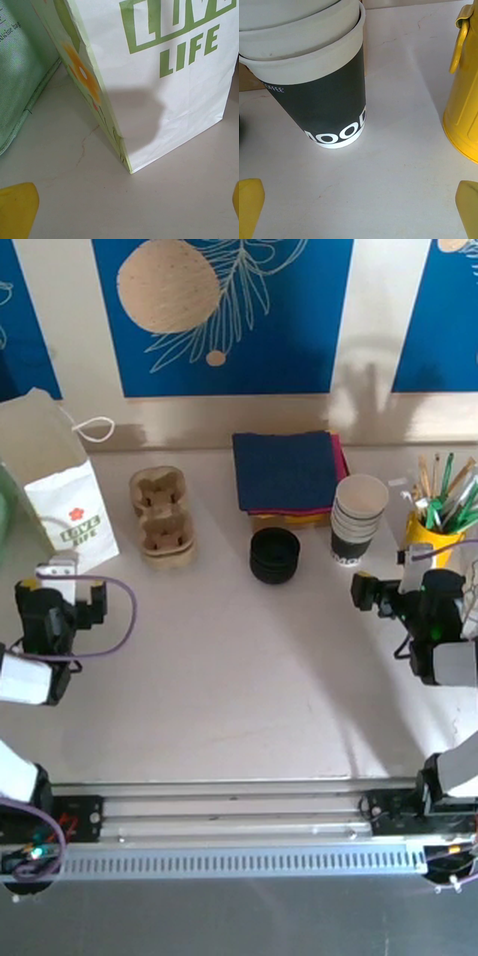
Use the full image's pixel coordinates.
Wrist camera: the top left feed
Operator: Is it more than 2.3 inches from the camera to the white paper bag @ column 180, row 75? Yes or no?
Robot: Yes.
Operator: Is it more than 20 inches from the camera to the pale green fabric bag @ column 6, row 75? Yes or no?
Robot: No.
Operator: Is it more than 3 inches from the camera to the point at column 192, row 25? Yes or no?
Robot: Yes.
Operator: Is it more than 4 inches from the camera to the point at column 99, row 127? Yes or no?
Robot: Yes.
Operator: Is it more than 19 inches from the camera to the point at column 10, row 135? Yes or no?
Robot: No.
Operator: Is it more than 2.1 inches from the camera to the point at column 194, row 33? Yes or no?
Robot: Yes.
